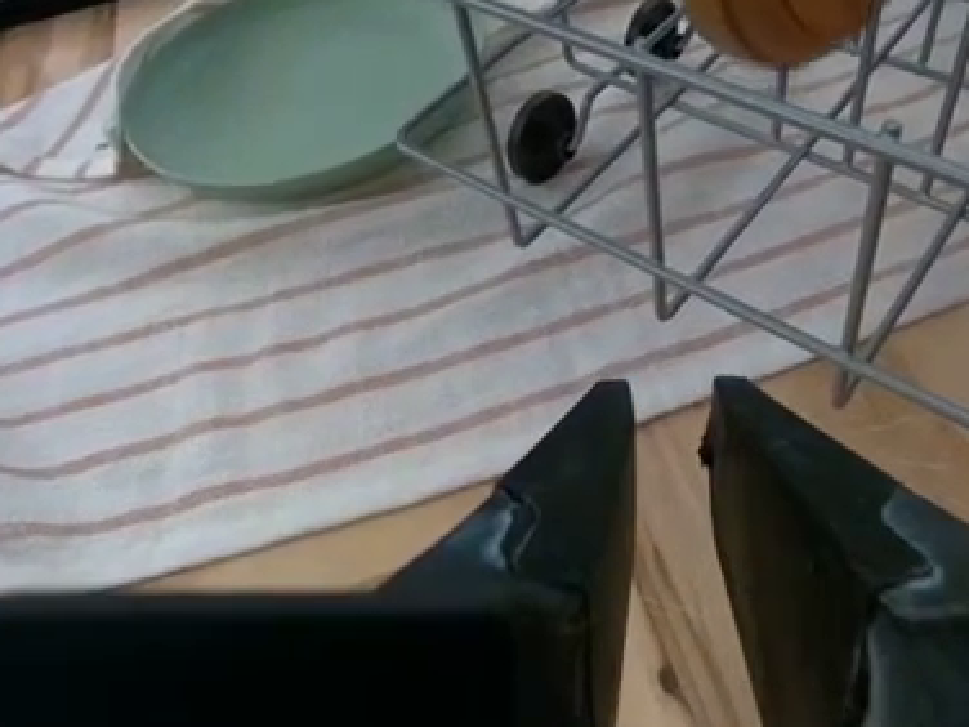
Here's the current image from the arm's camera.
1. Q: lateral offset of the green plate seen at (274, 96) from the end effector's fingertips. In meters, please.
left by 0.199 m
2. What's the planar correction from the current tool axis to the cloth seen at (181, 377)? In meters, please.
left by 0.193 m / down by 0.113 m
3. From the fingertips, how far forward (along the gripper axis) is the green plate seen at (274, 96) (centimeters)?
38.5 cm
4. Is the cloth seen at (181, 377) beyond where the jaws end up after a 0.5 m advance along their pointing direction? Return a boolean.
false
